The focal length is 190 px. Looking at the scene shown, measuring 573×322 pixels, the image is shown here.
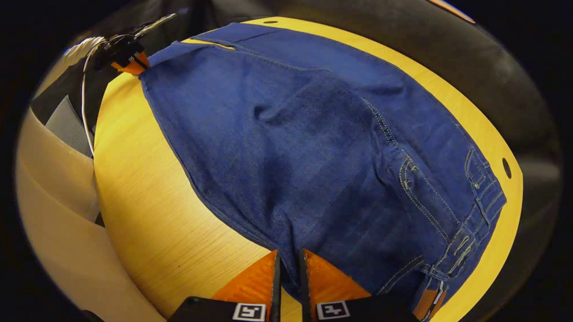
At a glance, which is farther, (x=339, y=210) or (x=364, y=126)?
(x=364, y=126)

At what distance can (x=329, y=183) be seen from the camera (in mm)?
171

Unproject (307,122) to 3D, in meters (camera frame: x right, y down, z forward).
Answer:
(0.023, -0.048, 0.200)

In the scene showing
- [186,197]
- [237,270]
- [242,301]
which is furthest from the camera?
[186,197]

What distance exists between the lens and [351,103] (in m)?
0.21

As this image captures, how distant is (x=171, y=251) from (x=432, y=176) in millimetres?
310

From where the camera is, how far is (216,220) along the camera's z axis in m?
0.16

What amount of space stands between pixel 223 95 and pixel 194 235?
0.20 metres

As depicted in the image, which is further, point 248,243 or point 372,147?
point 372,147

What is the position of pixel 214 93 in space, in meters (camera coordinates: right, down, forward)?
(-0.103, -0.113, 0.238)

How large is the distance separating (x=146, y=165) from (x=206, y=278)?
176 millimetres

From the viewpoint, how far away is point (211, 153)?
0.632 ft

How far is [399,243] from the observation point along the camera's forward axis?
0.450 ft

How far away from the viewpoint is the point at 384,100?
8.77 inches

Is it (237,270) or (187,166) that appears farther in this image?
(187,166)

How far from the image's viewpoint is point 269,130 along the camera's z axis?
198mm

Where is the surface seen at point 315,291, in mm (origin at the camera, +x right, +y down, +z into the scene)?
(16, 80, 75)

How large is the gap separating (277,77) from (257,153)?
0.466 ft

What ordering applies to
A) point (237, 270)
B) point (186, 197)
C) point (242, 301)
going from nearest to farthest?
point (242, 301) < point (237, 270) < point (186, 197)

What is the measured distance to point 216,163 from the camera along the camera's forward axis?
0.611 feet

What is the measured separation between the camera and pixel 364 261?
132 millimetres

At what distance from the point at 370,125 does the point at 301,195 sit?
0.12 meters

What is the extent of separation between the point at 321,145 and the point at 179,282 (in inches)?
9.13
